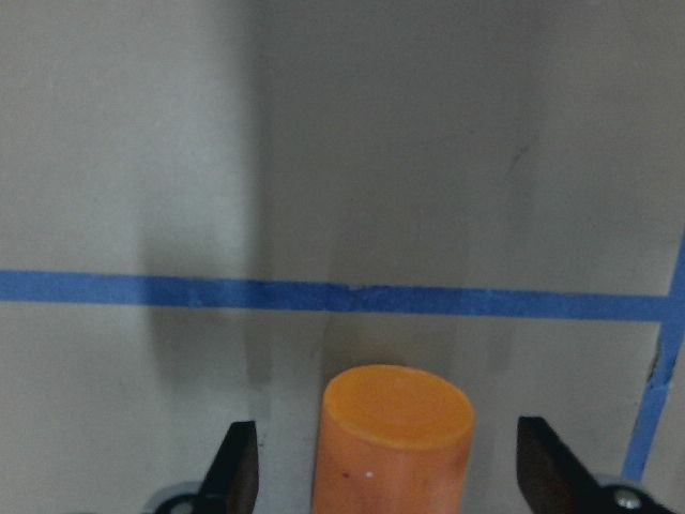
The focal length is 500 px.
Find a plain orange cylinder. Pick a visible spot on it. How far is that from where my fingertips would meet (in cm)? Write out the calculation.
Where the fingertips would meet: at (383, 437), depth ≈ 16.0 cm
Plain orange cylinder: at (396, 431), depth ≈ 13.4 cm
Ahead = object depth − fingertip depth = 13.4 − 16.0 = -2.6 cm
Right of the fingertips ≈ 0.1 cm
Down from the fingertips ≈ -1.1 cm
Distance = √(ahead² + right² + down²) = √((-2.6)² + 0.1² + (-1.1)²) = 2.8 cm
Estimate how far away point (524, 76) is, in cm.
15.3
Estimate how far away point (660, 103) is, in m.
0.16
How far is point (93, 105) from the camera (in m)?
0.14
